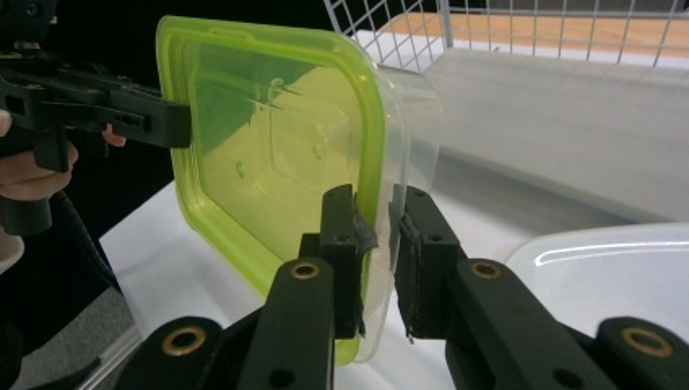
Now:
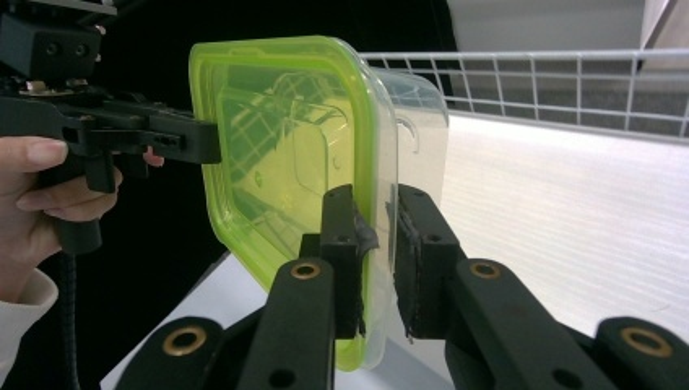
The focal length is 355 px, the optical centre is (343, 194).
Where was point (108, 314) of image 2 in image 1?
[99, 222]
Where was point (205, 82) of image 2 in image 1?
moved
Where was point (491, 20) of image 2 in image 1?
out of view
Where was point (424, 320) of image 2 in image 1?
on the gripper
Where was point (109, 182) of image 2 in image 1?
moved
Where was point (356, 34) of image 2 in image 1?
out of view
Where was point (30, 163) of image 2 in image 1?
out of view
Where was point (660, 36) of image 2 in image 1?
out of view
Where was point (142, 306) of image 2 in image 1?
hidden
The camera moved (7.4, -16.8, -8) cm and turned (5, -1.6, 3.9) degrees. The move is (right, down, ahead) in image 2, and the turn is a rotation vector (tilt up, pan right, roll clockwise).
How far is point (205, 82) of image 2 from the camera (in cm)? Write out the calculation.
Same point in image 1: it moved, so can't triangulate
Estimated depth: about 18.9 cm
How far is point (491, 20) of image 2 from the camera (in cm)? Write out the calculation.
Same point in image 1: out of view, so can't triangulate
Estimated depth: about 152.3 cm
